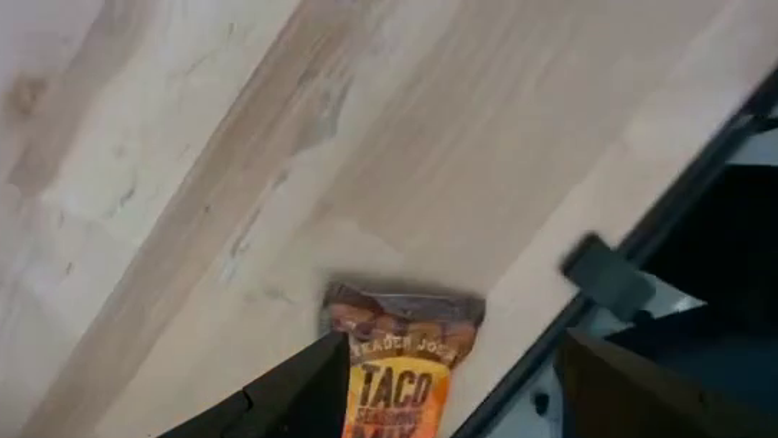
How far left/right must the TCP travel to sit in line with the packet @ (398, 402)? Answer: 0.015 metres to the left
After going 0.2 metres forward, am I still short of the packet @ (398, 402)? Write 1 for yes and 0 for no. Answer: 0
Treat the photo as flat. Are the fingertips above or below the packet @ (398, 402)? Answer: above
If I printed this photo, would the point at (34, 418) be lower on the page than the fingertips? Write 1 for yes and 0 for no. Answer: 1
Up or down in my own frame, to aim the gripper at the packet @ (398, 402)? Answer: down
